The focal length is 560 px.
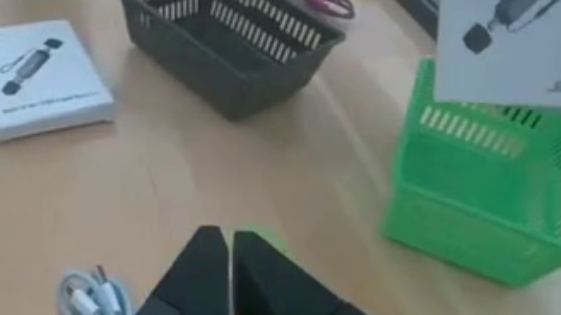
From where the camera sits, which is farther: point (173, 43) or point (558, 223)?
point (173, 43)

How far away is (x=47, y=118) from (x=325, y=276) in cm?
20.8

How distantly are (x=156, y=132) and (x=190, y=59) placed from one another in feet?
0.209

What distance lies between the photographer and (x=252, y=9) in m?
0.487

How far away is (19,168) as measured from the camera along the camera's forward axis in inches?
13.25

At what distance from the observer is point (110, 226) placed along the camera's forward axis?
324mm

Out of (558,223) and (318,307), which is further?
(558,223)

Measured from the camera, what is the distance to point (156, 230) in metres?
0.332

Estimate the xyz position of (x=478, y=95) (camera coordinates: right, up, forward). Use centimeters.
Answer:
(10.7, 3.4, 33.4)

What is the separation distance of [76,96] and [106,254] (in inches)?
4.97

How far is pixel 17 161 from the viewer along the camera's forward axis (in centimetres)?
34.0

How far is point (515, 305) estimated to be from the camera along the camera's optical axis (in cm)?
36.4

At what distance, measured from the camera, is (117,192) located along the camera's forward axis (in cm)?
34.5

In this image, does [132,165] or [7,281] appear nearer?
[7,281]

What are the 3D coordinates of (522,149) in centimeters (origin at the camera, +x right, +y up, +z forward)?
(17.7, 0.5, 45.1)

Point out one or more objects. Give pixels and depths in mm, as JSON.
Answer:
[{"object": "green basket", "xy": [490, 190], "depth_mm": 440}]

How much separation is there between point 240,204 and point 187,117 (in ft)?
0.295

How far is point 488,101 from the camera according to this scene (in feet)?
1.092
